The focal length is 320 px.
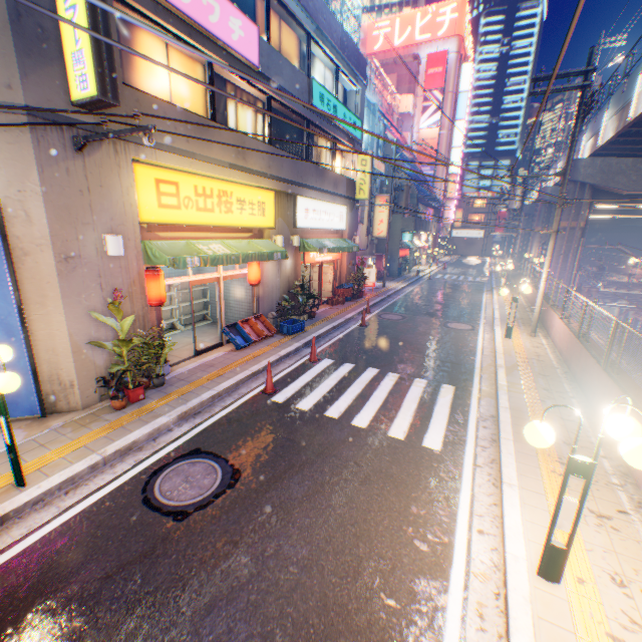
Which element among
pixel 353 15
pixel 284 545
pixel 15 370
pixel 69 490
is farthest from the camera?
pixel 353 15

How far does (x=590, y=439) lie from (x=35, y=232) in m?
11.5

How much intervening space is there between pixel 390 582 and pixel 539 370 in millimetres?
8454

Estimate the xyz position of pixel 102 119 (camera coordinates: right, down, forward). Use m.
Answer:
(-3.82, -3.52, 5.62)

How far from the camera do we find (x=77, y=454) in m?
5.62

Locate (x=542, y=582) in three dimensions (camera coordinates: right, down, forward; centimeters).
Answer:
(260, 307, 377)

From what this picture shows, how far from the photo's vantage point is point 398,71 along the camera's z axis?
1791 inches

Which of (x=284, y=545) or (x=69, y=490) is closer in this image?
(x=284, y=545)

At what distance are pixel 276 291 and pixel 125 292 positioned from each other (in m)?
6.57

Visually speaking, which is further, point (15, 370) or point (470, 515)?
point (15, 370)

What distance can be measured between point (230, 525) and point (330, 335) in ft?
29.7

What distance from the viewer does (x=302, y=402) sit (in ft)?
26.2

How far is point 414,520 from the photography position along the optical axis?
4.79 m

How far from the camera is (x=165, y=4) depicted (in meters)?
7.21

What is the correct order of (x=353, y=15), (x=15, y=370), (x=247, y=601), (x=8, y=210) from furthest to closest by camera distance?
(x=353, y=15)
(x=15, y=370)
(x=8, y=210)
(x=247, y=601)

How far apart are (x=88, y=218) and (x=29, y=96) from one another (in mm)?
2045

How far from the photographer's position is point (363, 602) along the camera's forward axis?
3.70 meters

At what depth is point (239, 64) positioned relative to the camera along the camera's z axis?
31.1ft

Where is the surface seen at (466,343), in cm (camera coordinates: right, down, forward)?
(580, 90, 1277)

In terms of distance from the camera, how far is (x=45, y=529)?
4.47 m

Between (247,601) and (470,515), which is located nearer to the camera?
(247,601)

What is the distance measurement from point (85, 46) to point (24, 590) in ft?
26.5

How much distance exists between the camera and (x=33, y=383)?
6.38 m
